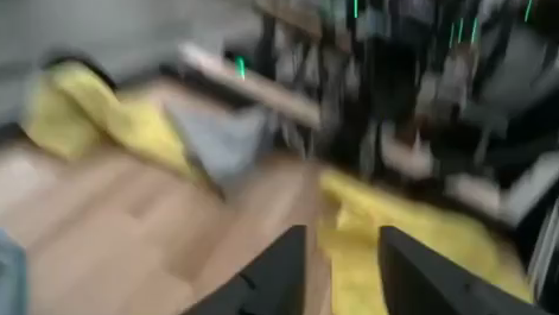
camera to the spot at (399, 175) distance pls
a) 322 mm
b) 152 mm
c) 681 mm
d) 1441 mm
c
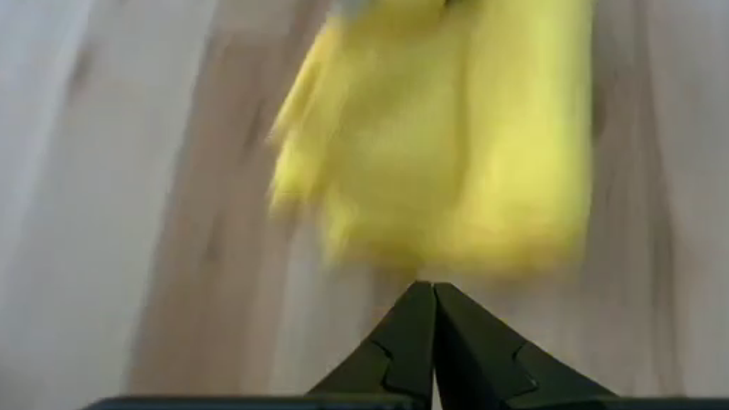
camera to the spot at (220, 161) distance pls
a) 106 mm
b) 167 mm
b
